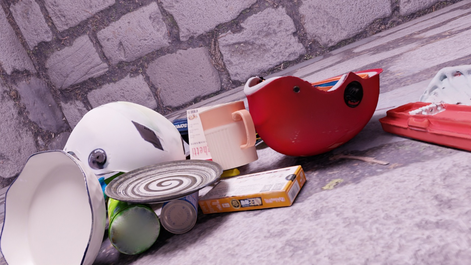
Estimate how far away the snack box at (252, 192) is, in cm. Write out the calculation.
Edge pixels: (198, 202), (304, 183)
Actual span ≈ 16.3 cm
Apparent span = √((304 - 198)² + (202 - 183)²) = 108 px
Focal length ≈ 340 px
Depth = focal length × actual span / apparent span = 340 × 16.3 / 108 = 51.3 cm
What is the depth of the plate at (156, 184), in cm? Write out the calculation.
Edge pixels: (105, 193), (222, 170)
Actual span ≈ 18.5 cm
Apparent span = √((222 - 105)² + (193 - 170)²) = 119 px
Depth = focal length × actual span / apparent span = 340 × 18.5 / 119 = 52.9 cm
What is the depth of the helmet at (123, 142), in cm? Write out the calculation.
Edge pixels: (62, 150), (174, 125)
Actual span ≈ 24.4 cm
Apparent span = √((174 - 62)² + (150 - 125)²) = 115 px
Depth = focal length × actual span / apparent span = 340 × 24.4 / 115 = 72.1 cm
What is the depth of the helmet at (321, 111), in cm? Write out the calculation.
Edge pixels: (248, 109), (378, 100)
Actual span ≈ 22.6 cm
Apparent span = √((378 - 248)² + (109 - 100)²) = 130 px
Depth = focal length × actual span / apparent span = 340 × 22.6 / 130 = 59.1 cm
